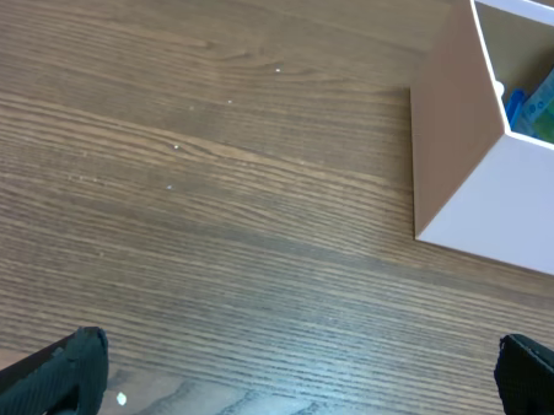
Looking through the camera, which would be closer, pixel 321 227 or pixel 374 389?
pixel 374 389

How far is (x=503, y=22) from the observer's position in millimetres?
311

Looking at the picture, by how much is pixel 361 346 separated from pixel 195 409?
9.1cm

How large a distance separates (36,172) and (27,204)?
0.024 metres

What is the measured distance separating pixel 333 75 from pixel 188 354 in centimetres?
27.3

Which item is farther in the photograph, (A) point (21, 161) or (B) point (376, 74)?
(B) point (376, 74)

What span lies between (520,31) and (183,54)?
282 millimetres

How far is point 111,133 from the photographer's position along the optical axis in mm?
276

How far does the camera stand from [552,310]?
25.1 centimetres

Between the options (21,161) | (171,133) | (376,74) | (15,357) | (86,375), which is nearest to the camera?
(86,375)

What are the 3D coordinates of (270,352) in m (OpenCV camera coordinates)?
(-0.003, 0.075, 0.206)

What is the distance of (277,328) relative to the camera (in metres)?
0.215

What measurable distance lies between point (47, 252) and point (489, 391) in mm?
252

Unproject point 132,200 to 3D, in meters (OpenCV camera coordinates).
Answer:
(-0.087, -0.004, 0.247)

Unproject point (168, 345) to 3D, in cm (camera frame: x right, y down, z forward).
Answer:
(-5.3, 6.8, 20.1)

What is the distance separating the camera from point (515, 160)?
0.639 ft

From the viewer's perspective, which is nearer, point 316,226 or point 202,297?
point 202,297

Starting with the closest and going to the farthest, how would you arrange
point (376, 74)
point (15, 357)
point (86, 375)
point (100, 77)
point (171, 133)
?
point (86, 375), point (15, 357), point (171, 133), point (100, 77), point (376, 74)

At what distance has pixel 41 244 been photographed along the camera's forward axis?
0.221m

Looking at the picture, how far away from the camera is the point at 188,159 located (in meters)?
0.275

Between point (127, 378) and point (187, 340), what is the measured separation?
0.102ft

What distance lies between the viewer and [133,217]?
0.240 m

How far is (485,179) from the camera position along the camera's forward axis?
0.688ft
